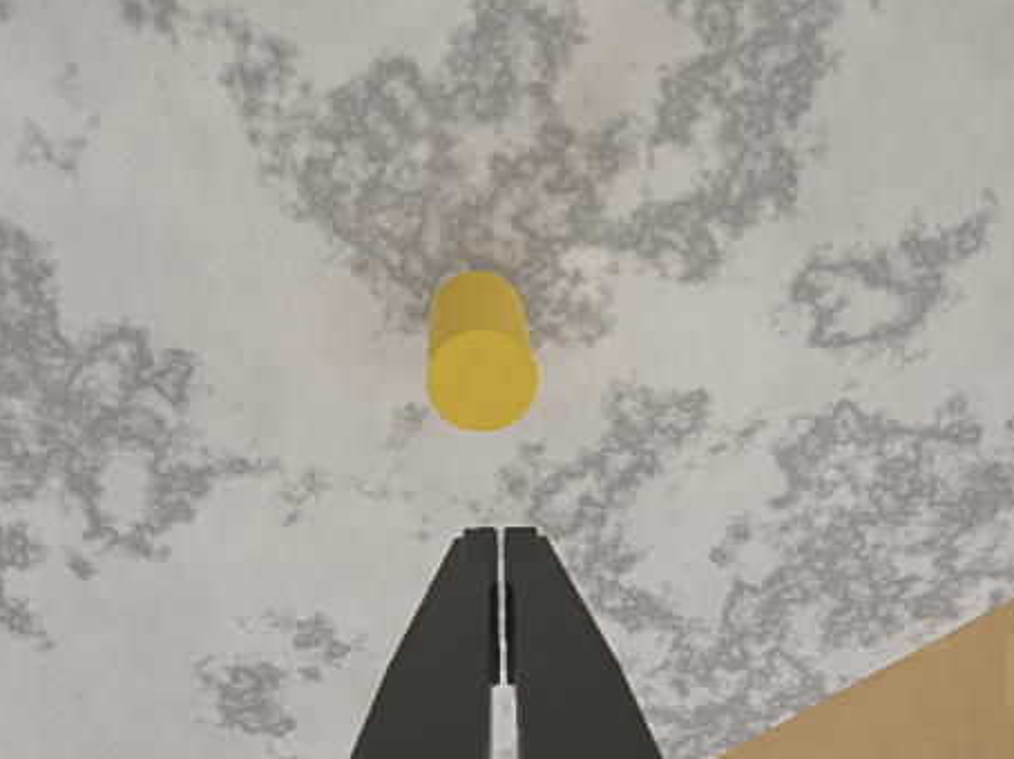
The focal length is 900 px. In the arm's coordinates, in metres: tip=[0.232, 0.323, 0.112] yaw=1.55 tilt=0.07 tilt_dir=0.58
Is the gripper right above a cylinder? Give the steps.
Cylinder: at (479, 353)
Going straight down, the gripper lands at: (482, 370)
Error right in the image ~ -0.001 m
Error up in the image ~ 0.005 m
Image right, in the arm's axes = (cos(yaw), sin(yaw)) = (cos(1.55), sin(1.55)) = (0.021, 1.000)
Image up, in the arm's axes = (-sin(yaw), cos(yaw)) = (-1.000, 0.021)
Move = error right * image right + error up * image up = -0.001 * (0.021, 1.000) + 0.005 * (-1.000, 0.021) = (-0.005, -0.001) m
Target = tip + move = (0.232, 0.323) + (-0.005, -0.001) = (0.227, 0.322) m
Distance to move = sqrt((-0.005)**2 + (-0.001)**2) = 0.005 m
Lined up (within 0.02 m)? 0.005 < 0.02, so yes
